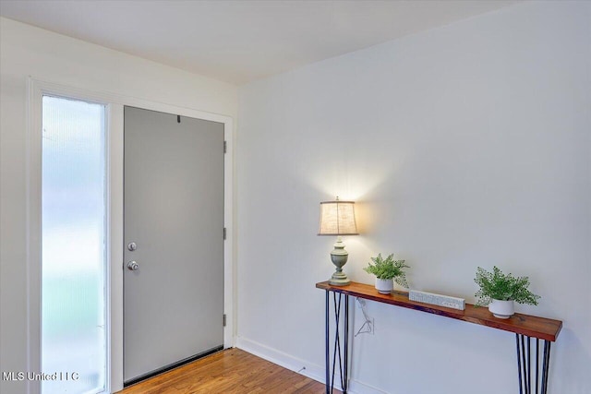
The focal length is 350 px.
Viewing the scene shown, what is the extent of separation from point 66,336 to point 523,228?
2.89 meters

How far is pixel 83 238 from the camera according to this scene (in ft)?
8.03

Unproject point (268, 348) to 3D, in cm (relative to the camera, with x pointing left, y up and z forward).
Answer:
(24, -132, 309)

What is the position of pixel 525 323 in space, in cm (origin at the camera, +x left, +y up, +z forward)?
(-110, -61, 170)

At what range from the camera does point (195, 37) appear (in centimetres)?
233

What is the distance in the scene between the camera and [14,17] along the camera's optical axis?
2090 millimetres

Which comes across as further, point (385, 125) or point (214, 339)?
point (214, 339)

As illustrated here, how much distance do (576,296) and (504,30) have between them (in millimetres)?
1429

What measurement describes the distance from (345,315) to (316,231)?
25.9 inches

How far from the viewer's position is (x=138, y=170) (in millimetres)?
2703

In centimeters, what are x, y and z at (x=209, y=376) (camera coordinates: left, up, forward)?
(68, -141, 279)

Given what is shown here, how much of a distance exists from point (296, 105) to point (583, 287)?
219 centimetres

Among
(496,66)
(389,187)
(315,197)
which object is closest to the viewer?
(496,66)

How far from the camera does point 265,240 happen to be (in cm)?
314

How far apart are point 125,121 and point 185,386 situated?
2.01 m

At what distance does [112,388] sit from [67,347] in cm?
44

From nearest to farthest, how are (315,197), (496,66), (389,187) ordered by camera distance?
1. (496,66)
2. (389,187)
3. (315,197)

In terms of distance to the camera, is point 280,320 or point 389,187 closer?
point 389,187

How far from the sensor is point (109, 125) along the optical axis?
2535 millimetres

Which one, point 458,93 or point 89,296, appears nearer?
point 458,93

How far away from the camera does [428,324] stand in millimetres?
2199

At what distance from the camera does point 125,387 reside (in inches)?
103

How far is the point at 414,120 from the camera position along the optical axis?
7.44ft
